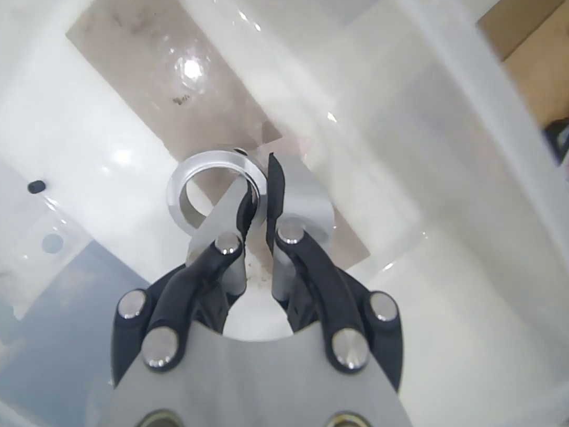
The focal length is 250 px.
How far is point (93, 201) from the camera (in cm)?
15.7
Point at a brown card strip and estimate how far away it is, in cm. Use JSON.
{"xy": [136, 34], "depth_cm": 12.9}
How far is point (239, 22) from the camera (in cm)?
12.6
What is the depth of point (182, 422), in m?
0.046
